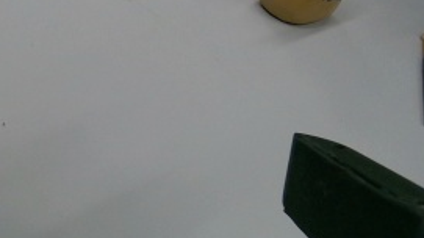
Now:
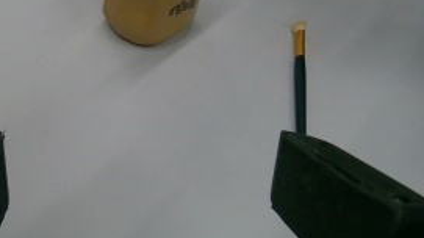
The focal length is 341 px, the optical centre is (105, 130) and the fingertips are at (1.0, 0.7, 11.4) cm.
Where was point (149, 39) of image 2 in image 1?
[298, 18]
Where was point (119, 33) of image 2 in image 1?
[270, 11]
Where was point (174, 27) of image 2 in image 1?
[321, 12]
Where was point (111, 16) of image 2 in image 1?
out of view
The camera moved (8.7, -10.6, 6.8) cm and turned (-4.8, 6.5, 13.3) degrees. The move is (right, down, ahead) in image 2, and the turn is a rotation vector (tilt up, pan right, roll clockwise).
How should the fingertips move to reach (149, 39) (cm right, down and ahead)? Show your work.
In image 1: (298, 18)
Lens distortion: small
With the camera's turn undone = (298, 18) rotated by (4.8, -6.5, -13.3) degrees = (223, -45)
Disparity in y = -45 - 39 = -84 px
Pixels from centre = -45 - 130 = -175 px
Depth = (focal length · move down - pixels from centre · move ahead) / disparity = (341 · (-10.6) - (-175) · 6.8) / (-84) = (-3614.6 - (-1190)) / (-84) = -2424.6 / (-84) = 28.9 cm
Right of the camera = (x - centre x) · depth / focal length = (149 - 105) · 28.9 / 341 = 3.7 cm
Down from the camera = (y - centre y) · depth / focal length = (39 - 130) · 28.9 / 341 = -7.7 cm
From the fingertips = (right, down, depth) - fingertips = (3.7, -7.7, 28.9) - (1.0, 0.7, 11.4) = (2.7, -8.4, 17.5) cm
Is that point where the fingertips would close? no
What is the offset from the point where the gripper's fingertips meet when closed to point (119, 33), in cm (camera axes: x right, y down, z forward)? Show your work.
In image 1: (270, 11)
Lens distortion: small
With the camera's turn undone = (270, 11) rotated by (4.8, -6.5, -13.3) degrees = (196, -47)
Disparity in y = -47 - 33 = -80 px
Pixels from centre = -47 - 130 = -177 px
Depth = (focal length · move down - pixels from centre · move ahead) / disparity = (341 · (-10.6) - (-177) · 6.8) / (-80) = (-3614.6 - (-1203.6)) / (-80) = -2411 / (-80) = 30.1 cm
Right of the camera = (x - centre x) · depth / focal length = (119 - 105) · 30.1 / 341 = 1.2 cm
Down from the camera = (y - centre y) · depth / focal length = (33 - 130) · 30.1 / 341 = -8.6 cm
From the fingertips = (right, down, depth) - fingertips = (1.2, -8.6, 30.1) - (1.0, 0.7, 11.4) = (0.2, -9.3, 18.7) cm
Is that point where the fingertips would close? no
